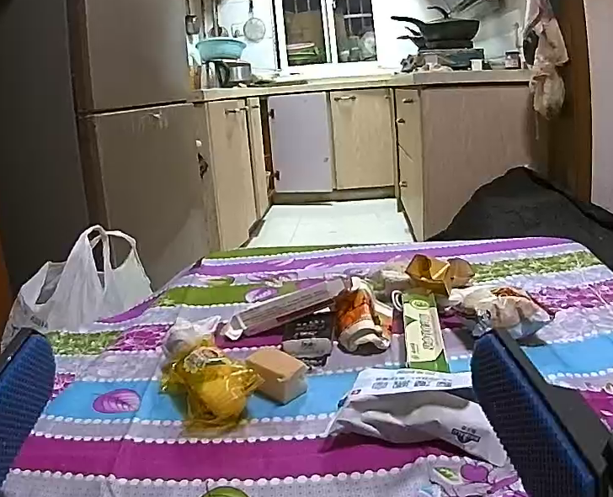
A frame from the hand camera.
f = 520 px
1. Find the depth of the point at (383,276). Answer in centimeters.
Approximately 58.7 cm.
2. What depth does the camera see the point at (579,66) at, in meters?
Approximately 1.482 m.
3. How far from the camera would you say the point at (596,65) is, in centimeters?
It's roughly 144.5 cm from the lens.
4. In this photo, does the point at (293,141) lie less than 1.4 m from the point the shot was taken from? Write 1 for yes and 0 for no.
0
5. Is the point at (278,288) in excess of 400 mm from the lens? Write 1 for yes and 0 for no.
1
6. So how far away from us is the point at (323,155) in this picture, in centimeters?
345.3 cm or so.
